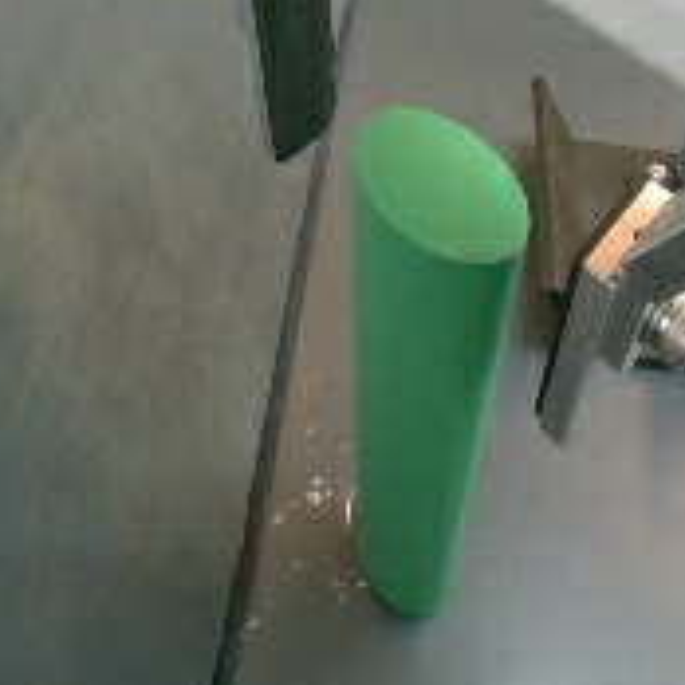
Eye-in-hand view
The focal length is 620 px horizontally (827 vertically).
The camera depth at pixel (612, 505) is 0.25 metres.
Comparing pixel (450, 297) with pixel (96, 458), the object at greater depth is pixel (96, 458).
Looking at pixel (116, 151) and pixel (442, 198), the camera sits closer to pixel (442, 198).
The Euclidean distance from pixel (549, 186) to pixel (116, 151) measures 0.20 metres.
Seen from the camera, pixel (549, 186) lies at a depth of 0.29 metres.
